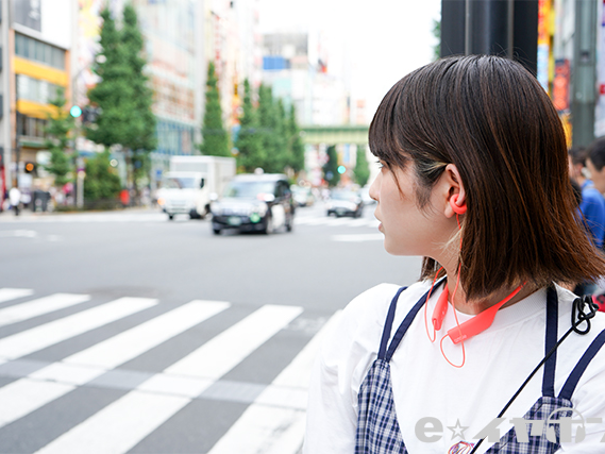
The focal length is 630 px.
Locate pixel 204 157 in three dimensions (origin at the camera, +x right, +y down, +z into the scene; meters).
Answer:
(-4.85, -3.43, 31.19)

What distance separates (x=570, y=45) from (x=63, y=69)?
1235 inches

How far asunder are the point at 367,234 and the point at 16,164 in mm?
20385

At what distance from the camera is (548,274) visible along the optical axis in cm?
109

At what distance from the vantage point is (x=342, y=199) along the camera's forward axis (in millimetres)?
31615

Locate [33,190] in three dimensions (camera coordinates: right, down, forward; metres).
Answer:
(-13.70, -1.84, 31.91)

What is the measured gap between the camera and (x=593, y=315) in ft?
3.42

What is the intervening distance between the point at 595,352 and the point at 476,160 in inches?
14.3

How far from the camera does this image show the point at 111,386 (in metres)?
4.54

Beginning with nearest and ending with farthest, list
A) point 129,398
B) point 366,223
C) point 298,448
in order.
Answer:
point 298,448
point 129,398
point 366,223

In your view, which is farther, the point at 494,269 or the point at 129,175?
the point at 129,175

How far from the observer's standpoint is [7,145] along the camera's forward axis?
115ft

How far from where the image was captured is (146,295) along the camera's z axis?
840 cm

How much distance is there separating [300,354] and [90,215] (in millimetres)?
27308

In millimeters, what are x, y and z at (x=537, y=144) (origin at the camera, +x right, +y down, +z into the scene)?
(391, -138, 1056)

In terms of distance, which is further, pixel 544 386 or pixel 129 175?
pixel 129 175

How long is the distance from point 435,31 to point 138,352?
952 inches

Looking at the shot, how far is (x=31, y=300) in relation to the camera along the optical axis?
7.86 meters

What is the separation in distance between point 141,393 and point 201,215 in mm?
23522

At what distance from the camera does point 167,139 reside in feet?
181

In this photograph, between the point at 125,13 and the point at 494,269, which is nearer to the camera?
the point at 494,269

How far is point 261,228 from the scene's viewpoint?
18077 mm

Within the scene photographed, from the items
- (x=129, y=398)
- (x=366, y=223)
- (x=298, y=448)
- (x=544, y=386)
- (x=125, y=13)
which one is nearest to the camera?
(x=544, y=386)
